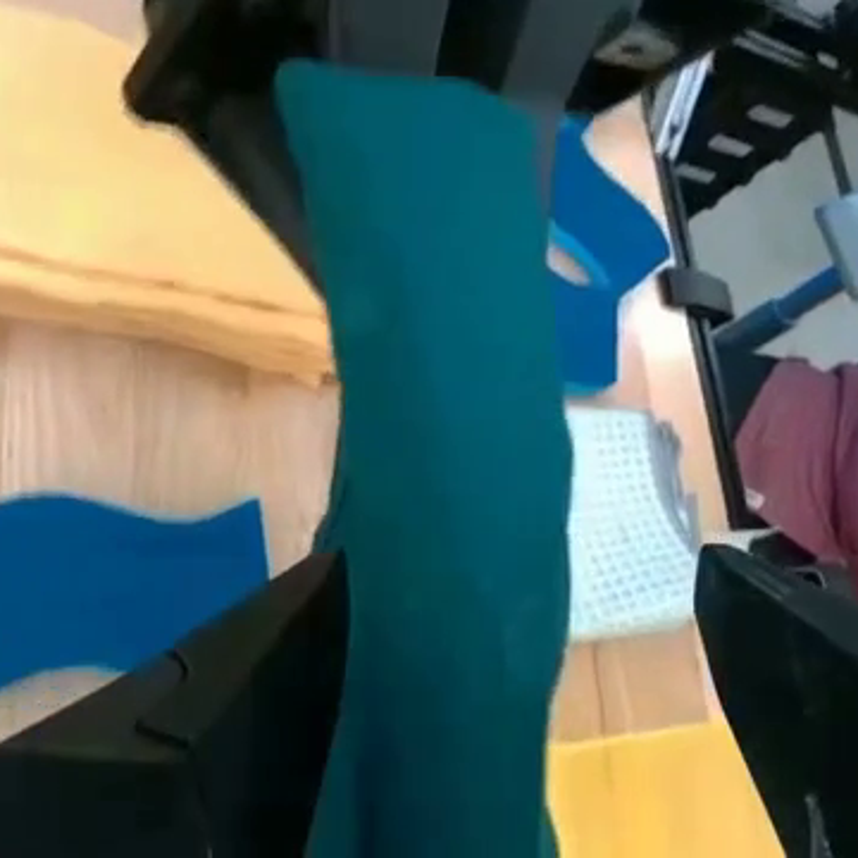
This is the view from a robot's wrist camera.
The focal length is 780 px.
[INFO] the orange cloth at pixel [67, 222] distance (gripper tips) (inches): 10.0
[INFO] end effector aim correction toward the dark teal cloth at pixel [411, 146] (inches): 0.6 left and 2.2 up
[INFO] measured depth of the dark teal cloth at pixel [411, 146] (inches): 3.7
